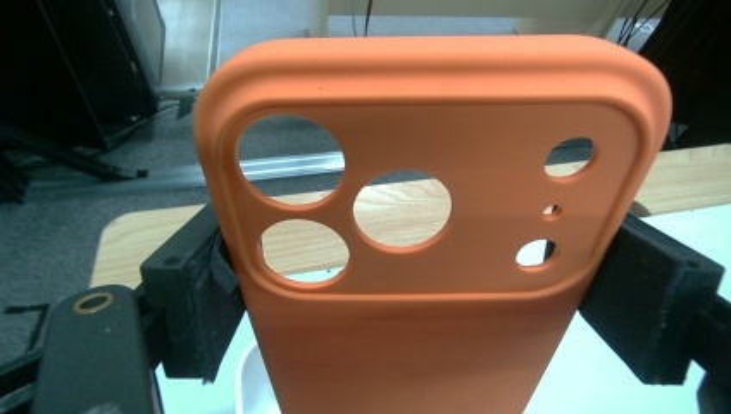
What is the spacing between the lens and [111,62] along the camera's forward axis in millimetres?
1133

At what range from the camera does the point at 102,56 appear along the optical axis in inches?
43.52

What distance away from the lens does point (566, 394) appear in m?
0.279

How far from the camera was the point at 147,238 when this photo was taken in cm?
34.4

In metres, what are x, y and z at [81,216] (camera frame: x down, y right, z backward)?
(0.027, -0.842, -1.101)

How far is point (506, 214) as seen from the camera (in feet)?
0.214

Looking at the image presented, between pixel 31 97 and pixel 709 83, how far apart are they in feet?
6.373

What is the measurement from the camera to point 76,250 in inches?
40.74

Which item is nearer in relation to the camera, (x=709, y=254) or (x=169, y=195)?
(x=709, y=254)

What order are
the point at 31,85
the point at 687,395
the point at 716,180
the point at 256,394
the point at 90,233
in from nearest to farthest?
the point at 256,394 → the point at 687,395 → the point at 716,180 → the point at 31,85 → the point at 90,233

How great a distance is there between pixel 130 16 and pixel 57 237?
691 mm

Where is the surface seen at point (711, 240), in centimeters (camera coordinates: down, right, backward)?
(3.4, 35.7, -38.3)

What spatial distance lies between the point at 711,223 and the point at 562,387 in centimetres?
27.7

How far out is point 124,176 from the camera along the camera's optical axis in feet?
3.903

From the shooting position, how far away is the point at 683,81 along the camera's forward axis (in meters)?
1.194

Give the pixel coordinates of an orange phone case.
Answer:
[431,250]

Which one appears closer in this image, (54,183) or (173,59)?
(54,183)

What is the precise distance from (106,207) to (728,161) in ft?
4.661
